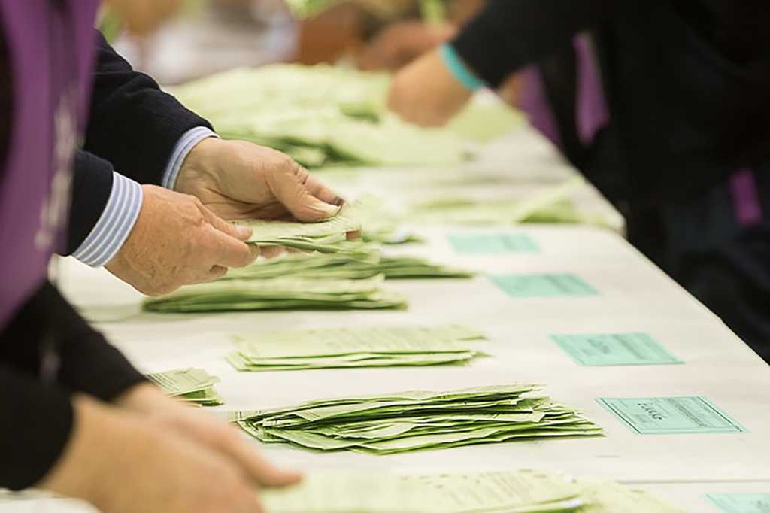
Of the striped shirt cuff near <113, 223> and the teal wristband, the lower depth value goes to the striped shirt cuff.
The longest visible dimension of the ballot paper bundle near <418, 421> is 0.24 metres.
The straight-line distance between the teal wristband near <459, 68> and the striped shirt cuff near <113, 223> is 0.92 metres.
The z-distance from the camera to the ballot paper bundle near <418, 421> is 1.30 metres.
